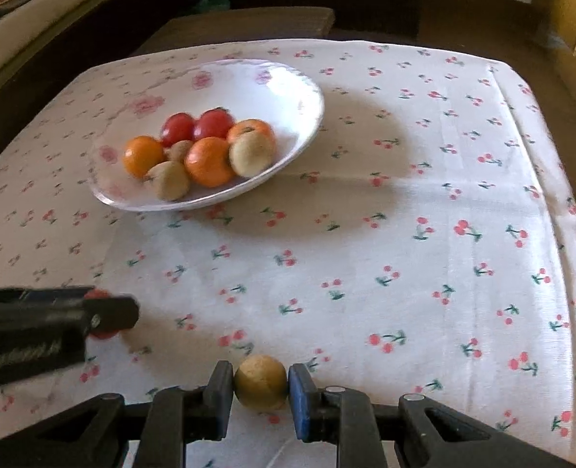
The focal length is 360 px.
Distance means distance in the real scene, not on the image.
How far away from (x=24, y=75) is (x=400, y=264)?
0.547 m

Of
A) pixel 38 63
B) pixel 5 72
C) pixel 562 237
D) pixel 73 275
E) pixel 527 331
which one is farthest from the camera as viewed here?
pixel 38 63

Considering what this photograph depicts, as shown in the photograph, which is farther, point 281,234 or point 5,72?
point 5,72

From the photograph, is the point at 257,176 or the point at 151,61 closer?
the point at 257,176

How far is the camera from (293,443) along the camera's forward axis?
0.509 ft

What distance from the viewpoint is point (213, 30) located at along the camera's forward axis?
18.50 inches

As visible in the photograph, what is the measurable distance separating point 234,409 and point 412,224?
15.3 cm

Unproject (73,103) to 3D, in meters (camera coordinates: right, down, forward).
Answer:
(-0.272, -0.182, 0.392)

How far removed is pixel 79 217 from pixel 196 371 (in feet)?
0.560

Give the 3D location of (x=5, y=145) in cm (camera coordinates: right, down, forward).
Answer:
(-37.8, -14.0, 37.5)

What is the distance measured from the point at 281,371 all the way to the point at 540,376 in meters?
0.147

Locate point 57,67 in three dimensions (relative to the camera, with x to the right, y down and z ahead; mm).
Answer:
(-353, -282, 449)

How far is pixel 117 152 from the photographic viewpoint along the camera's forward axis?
277 millimetres

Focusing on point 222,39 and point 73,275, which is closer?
point 73,275

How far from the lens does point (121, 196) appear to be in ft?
0.778

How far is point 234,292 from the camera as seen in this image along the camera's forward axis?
0.209 meters

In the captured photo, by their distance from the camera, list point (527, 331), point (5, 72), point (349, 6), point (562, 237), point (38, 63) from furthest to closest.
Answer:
1. point (349, 6)
2. point (38, 63)
3. point (5, 72)
4. point (562, 237)
5. point (527, 331)

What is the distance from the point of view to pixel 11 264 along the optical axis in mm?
243

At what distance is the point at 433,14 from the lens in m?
1.023

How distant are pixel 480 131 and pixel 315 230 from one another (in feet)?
0.573

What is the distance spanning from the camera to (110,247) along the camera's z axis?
24.0 cm

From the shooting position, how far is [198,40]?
0.453m

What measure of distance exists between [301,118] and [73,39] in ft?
1.578
